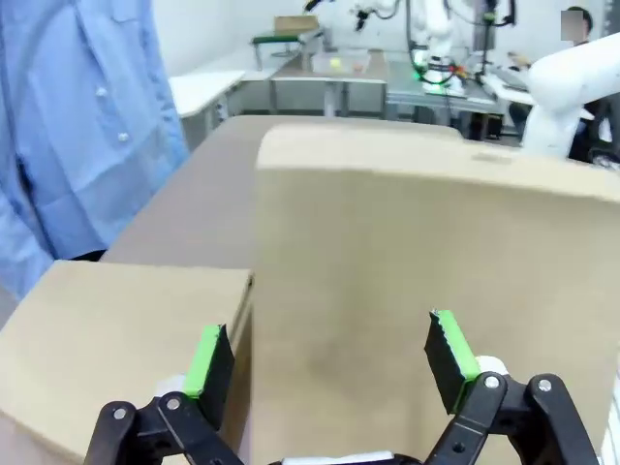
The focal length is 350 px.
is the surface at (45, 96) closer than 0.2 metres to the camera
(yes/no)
no
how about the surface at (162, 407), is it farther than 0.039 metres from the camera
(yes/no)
yes
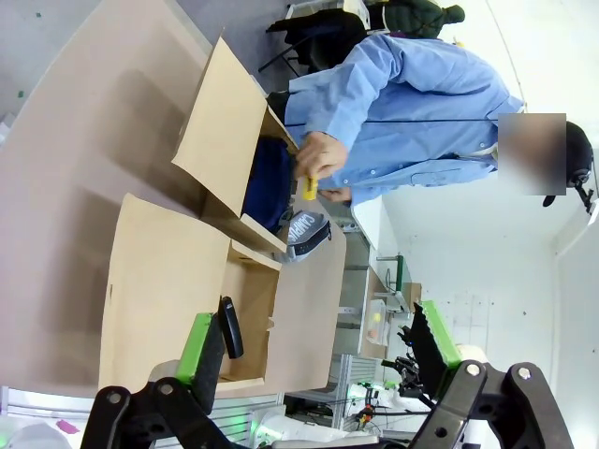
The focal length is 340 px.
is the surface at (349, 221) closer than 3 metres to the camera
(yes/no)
yes
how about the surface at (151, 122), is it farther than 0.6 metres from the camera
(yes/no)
no
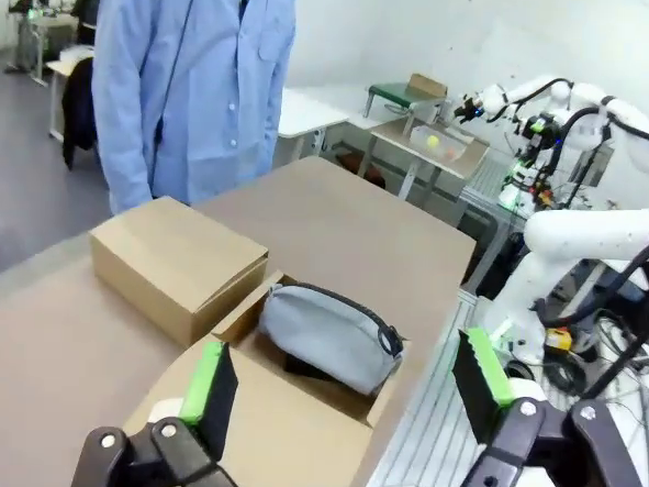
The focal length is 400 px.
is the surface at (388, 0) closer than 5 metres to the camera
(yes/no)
yes
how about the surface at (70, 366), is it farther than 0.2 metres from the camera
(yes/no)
yes
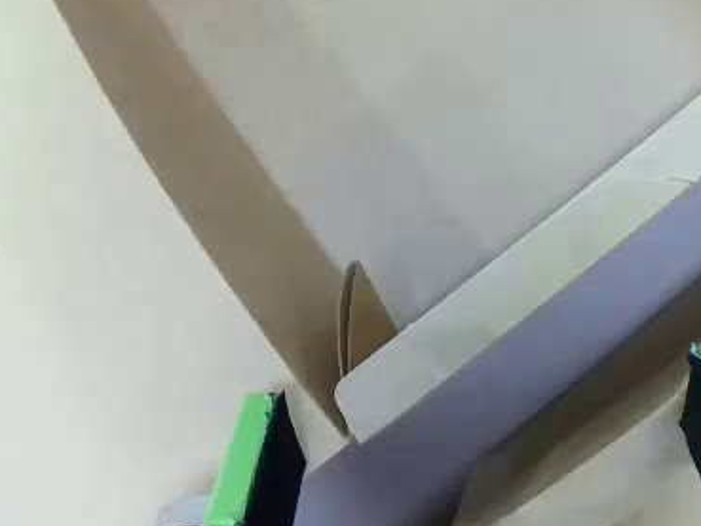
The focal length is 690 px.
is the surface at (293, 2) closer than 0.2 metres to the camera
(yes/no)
no
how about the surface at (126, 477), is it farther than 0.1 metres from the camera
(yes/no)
yes
